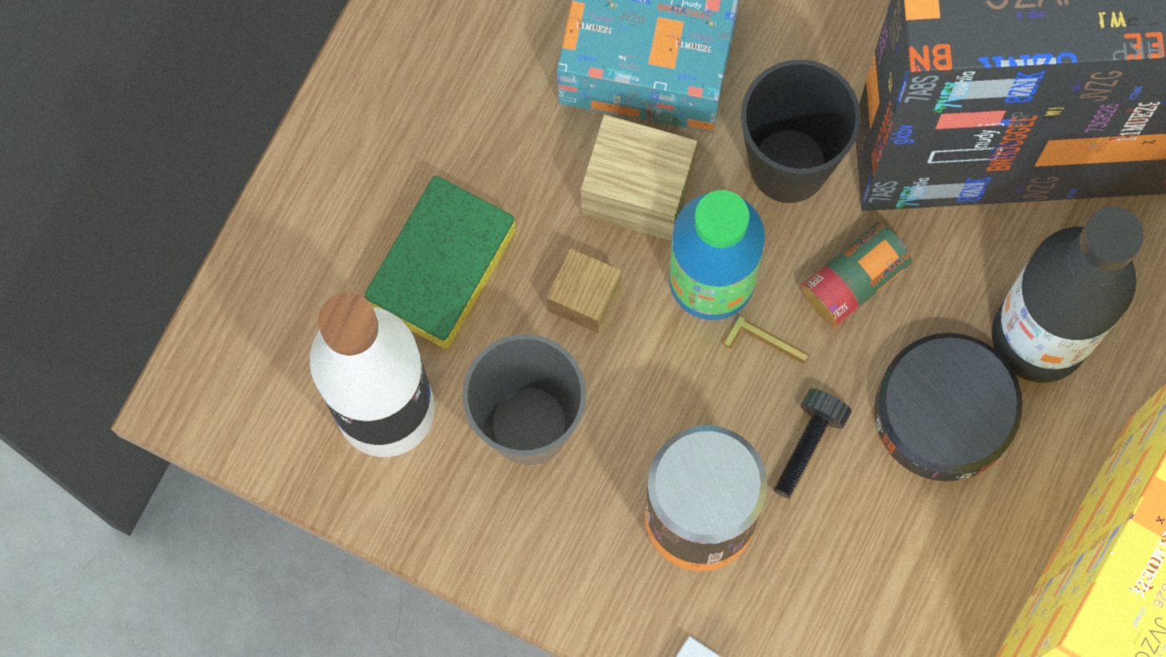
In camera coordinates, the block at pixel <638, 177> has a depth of 5.0 ft.
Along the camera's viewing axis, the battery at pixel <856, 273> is 5.0 ft out.
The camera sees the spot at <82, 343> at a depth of 6.6 ft.
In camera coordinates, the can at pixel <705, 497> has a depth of 4.6 ft.
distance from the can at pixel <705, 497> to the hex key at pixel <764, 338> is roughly 0.6 ft
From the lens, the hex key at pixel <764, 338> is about 5.0 ft away.
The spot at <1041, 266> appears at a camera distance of 4.6 ft.
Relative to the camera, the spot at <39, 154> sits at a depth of 5.7 ft.
